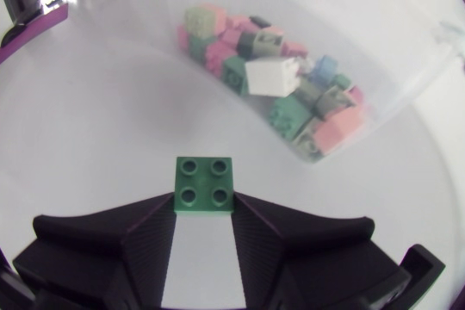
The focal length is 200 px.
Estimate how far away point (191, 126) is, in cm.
18.2
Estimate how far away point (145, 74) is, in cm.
21.6
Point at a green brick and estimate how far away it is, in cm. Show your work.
Position in the image: (203, 182)
Opposite edges: (175, 184), (232, 184)
Size in pixels = 232 - 175 = 57 px
Actual size ≈ 3.0 cm
Depth = focal length · actual size / size in pixels = 200 · 3.0 / 57 = 10.5 cm
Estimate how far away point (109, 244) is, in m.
0.036
